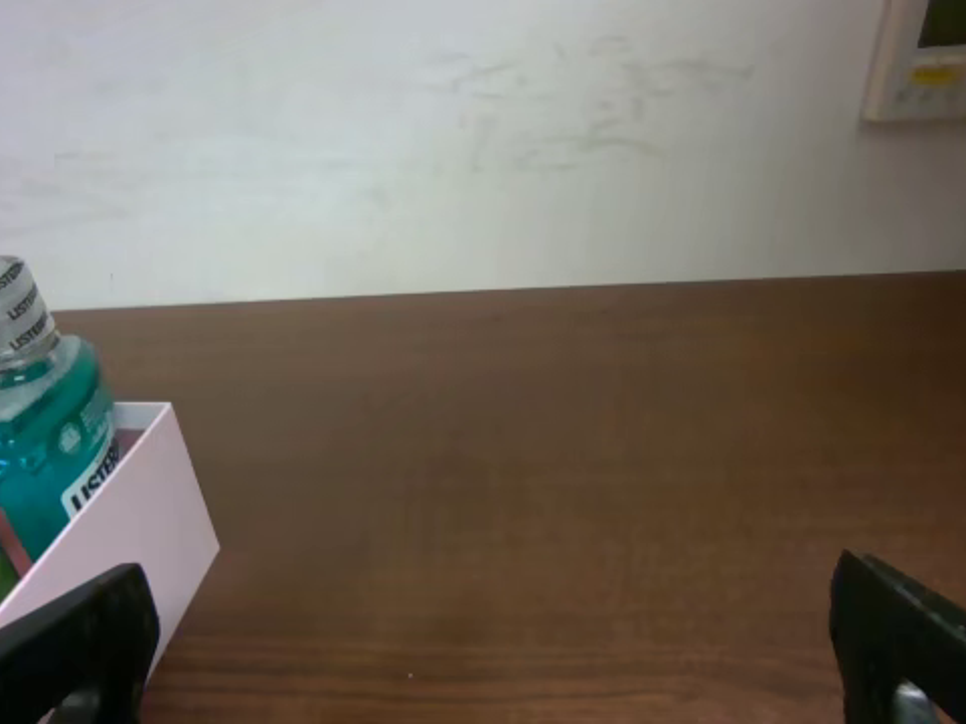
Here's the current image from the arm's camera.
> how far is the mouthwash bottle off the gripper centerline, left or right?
Left: 15.1 centimetres
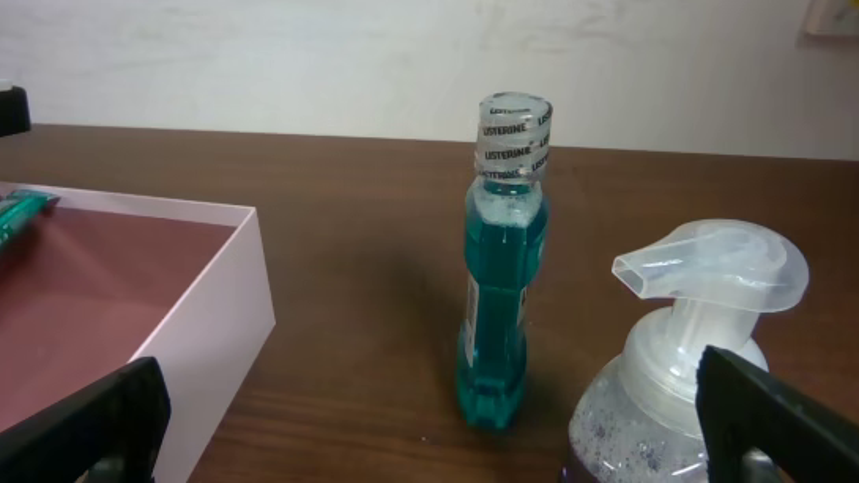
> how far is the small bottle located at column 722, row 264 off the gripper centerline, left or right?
Right: 8.5 centimetres
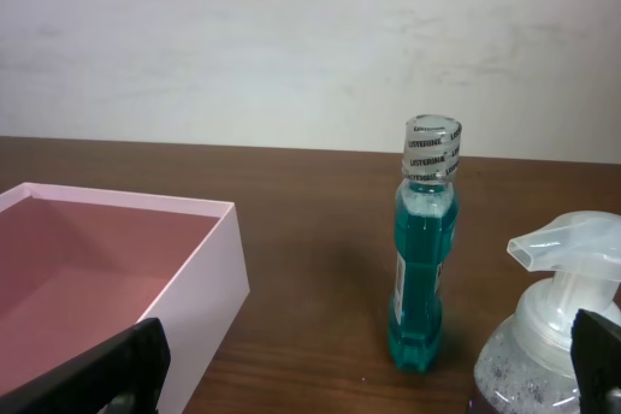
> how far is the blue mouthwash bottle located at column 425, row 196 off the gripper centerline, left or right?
Right: 3.9 centimetres
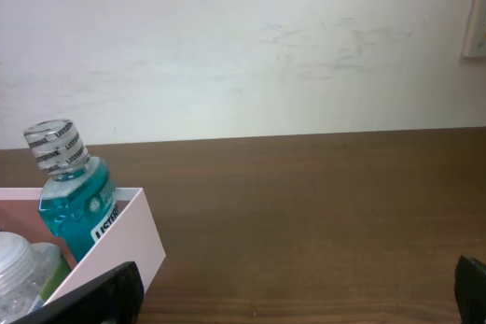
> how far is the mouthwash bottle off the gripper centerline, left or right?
Left: 15.6 centimetres
